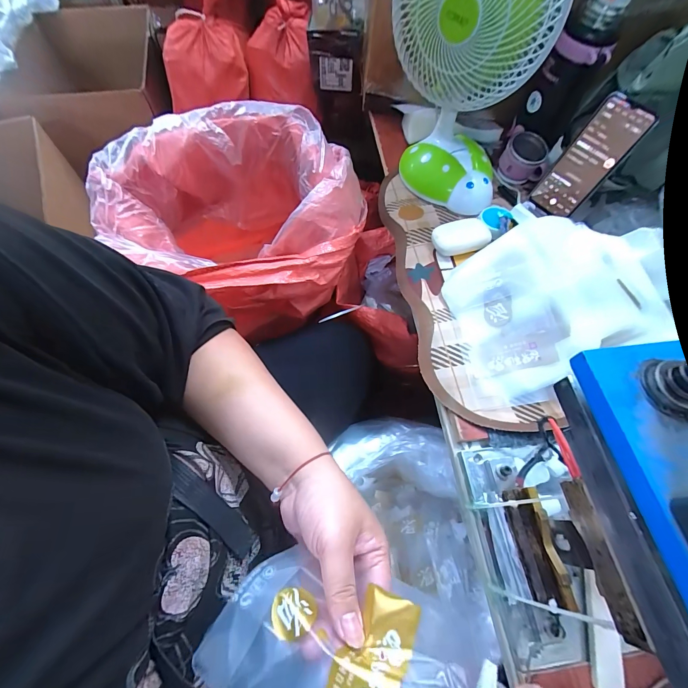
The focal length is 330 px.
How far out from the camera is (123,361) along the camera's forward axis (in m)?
0.253

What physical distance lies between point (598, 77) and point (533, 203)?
0.750 feet

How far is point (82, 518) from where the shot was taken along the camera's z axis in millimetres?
185

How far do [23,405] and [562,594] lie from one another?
0.423 metres

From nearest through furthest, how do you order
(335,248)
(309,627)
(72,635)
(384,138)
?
(72,635) → (309,627) → (335,248) → (384,138)

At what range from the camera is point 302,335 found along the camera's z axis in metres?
0.566

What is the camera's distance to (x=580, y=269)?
0.409 m

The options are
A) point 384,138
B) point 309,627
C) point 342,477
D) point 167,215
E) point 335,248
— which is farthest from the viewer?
point 384,138

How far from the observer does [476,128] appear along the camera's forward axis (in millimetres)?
635

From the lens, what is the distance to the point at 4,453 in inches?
6.35

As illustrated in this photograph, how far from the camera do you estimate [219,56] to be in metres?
0.765

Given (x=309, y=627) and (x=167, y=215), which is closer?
(x=309, y=627)

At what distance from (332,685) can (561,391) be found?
0.240m

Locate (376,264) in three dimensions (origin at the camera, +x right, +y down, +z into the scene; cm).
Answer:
(7.0, -17.0, 70.8)

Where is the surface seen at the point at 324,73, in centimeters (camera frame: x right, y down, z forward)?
(-4.4, -61.2, 74.8)

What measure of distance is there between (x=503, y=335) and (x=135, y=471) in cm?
43.0

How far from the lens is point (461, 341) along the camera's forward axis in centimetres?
46.5

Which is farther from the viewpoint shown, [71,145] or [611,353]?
[71,145]

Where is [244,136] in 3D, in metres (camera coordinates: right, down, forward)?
(-0.156, -0.324, 0.517)

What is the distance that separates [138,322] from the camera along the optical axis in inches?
10.50

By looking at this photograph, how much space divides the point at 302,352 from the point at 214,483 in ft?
0.951

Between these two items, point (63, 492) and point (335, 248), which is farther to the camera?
point (335, 248)

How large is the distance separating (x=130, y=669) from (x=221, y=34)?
1.134m
